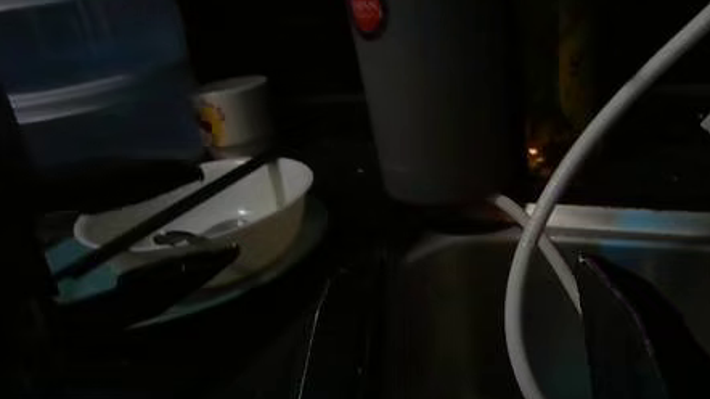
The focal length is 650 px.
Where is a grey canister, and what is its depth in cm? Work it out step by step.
Location: (421, 41)
Edge pixels: (357, 53), (516, 21)
Span in pixels = √((516 − 357)² + (53 − 21)²) = 162 px
Physical span ≈ 12.3 cm
Depth = focal length × physical span ÷ span in pixels = 650 × 12.3 ÷ 162 = 49.4 cm
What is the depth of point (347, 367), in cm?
7.6
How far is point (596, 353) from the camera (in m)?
0.098
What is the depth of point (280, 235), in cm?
41.9
